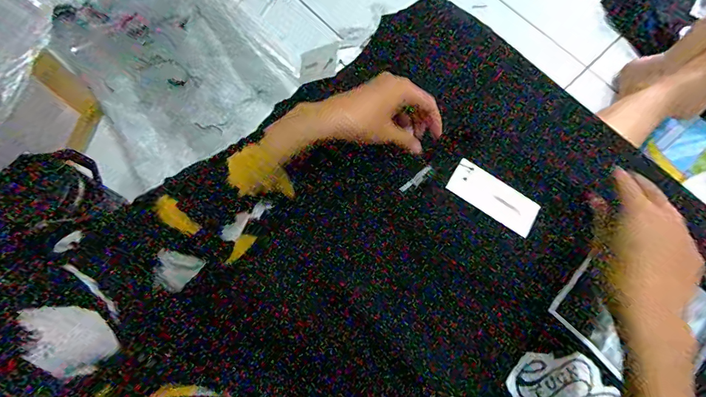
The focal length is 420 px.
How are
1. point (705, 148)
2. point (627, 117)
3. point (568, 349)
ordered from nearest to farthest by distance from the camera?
1. point (568, 349)
2. point (627, 117)
3. point (705, 148)

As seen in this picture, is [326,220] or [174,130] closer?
[326,220]

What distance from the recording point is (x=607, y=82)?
0.795 m

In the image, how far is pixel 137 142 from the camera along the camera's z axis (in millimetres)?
787

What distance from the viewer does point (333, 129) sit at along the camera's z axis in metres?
0.387

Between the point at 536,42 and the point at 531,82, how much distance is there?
1.415 ft

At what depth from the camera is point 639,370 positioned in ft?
0.917

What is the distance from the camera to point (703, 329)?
394 millimetres

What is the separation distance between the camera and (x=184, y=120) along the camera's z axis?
78.8 cm

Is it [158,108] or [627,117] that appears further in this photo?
[158,108]

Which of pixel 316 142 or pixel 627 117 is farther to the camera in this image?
pixel 627 117

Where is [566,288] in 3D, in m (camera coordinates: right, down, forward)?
(0.198, 0.084, 0.386)

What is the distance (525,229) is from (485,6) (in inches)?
25.04

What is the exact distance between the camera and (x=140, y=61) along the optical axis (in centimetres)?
79.2

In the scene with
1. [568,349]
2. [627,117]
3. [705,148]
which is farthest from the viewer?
[705,148]

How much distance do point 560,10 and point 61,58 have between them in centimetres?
96.9

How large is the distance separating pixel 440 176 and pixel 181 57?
1.940 feet

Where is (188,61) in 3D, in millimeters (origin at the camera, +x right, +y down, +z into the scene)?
(-306, -255, 774)

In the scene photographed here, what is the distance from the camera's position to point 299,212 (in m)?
0.418

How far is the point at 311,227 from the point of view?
0.429m

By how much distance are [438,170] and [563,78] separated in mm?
532

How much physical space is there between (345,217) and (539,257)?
0.195 meters

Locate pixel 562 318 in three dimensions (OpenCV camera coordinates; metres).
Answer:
(0.193, 0.111, 0.382)
